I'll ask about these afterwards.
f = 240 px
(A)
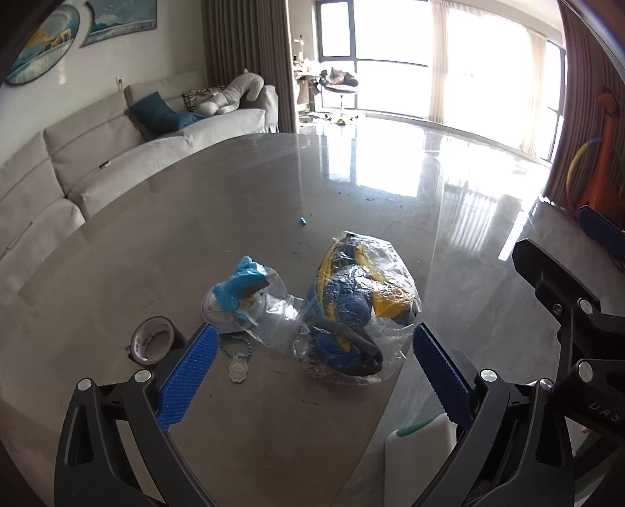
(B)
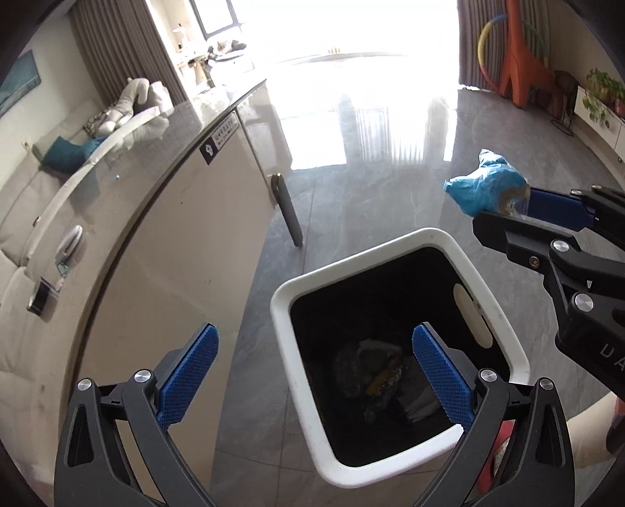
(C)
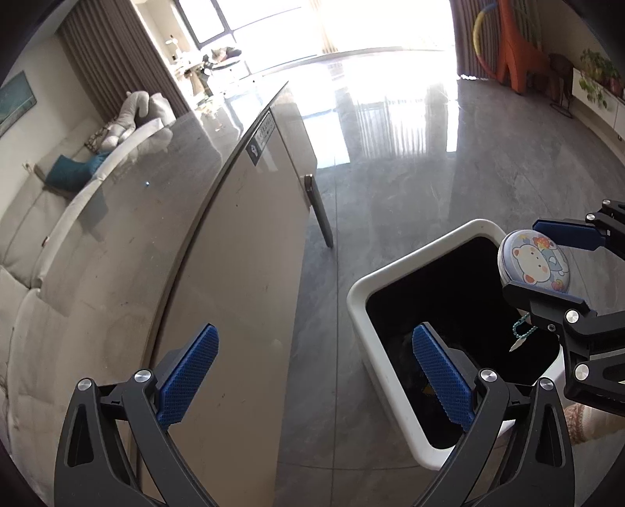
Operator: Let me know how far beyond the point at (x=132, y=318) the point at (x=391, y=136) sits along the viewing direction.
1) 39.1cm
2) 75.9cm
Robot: 2
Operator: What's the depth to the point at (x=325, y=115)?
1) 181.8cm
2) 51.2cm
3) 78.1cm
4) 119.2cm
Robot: 4
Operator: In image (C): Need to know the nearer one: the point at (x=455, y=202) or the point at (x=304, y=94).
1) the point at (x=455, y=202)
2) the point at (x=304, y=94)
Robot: 1
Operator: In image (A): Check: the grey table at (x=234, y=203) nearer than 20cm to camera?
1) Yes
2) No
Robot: 2
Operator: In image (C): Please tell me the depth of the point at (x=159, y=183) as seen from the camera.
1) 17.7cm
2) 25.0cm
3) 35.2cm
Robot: 2
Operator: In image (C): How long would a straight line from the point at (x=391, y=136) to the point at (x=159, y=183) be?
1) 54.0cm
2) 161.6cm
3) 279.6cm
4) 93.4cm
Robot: 4
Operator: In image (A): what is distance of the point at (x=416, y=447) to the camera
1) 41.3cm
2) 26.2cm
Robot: 2
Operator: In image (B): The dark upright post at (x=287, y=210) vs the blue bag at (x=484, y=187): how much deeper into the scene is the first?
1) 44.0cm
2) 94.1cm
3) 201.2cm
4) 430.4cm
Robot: 1
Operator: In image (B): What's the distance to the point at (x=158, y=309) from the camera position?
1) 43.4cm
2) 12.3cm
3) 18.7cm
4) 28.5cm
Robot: 3
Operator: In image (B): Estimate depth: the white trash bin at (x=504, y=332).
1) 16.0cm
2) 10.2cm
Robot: 1
